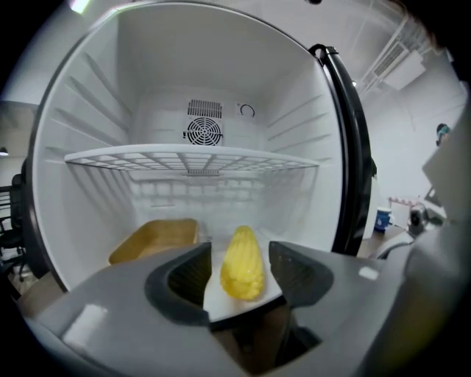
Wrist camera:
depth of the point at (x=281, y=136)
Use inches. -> 10.0 in, roughly.
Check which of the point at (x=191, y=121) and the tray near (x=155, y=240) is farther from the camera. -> I'd go with the point at (x=191, y=121).
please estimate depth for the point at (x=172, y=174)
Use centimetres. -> Depth: 24.2 cm.
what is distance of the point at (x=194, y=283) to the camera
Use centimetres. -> Roughly 7.5 cm.
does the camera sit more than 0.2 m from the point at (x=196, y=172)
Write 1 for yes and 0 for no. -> 1
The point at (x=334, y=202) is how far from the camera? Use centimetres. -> Roughly 15.0 cm.
